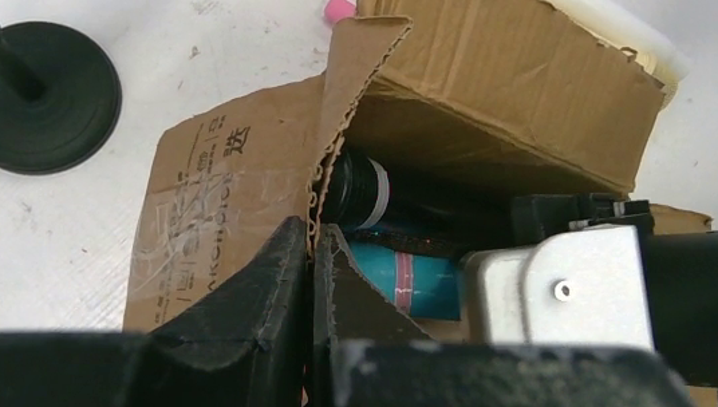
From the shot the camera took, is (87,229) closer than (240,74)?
Yes

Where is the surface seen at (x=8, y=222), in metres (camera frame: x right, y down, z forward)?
(-0.239, 0.013, 0.384)

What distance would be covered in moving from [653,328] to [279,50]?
32.9 centimetres

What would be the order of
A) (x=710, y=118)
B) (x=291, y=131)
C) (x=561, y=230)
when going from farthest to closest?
(x=710, y=118) > (x=561, y=230) > (x=291, y=131)

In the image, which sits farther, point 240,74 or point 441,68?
point 240,74

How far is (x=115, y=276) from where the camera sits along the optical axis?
1.293ft

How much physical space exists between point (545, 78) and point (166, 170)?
0.573ft

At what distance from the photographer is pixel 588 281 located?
0.157m

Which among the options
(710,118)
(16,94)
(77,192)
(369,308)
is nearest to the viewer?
(369,308)

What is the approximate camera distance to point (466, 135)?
26.7 centimetres

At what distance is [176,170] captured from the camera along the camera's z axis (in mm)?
214

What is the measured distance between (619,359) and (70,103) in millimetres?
420

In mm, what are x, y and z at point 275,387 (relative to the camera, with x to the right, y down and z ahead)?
(-11, 24, 78)

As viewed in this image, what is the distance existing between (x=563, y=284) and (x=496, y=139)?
0.415 feet

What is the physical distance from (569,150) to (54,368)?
29.1 cm

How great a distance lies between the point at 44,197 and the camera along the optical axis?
1.283 ft

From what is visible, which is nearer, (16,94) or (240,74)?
(16,94)

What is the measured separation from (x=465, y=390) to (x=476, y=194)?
0.321 metres

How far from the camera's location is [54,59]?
38.8 cm

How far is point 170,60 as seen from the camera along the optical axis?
423 millimetres

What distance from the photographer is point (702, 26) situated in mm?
534

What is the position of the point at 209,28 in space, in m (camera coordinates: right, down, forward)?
(-0.115, -0.134, 0.433)

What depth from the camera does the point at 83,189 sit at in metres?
0.397
